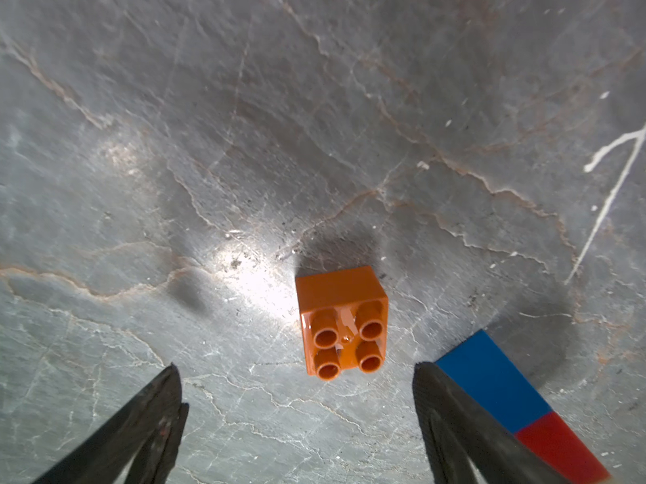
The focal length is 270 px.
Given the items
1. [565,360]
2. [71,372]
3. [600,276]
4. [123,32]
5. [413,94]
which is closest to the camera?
[123,32]

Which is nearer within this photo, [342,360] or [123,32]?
[123,32]

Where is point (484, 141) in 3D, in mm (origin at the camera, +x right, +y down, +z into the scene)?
(56, -33, 99)

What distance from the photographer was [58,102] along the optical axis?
0.223ft

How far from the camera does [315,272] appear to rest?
0.363ft

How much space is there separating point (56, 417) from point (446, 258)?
0.191 meters

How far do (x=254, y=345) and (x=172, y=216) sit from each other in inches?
2.57

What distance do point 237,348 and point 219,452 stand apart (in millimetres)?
79

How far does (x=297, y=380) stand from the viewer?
13.9 centimetres

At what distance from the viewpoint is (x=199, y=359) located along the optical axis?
0.120m

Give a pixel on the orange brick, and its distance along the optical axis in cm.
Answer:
(343,323), 9.9 cm

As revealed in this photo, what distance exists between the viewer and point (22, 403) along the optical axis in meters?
0.113

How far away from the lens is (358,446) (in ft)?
0.580

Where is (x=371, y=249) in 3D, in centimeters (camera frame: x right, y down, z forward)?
(1.9, 0.2, 11.0)

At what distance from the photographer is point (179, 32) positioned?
0.221ft

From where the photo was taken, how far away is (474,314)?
140 millimetres

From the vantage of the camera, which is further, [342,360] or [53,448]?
[53,448]

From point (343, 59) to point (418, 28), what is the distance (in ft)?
0.075
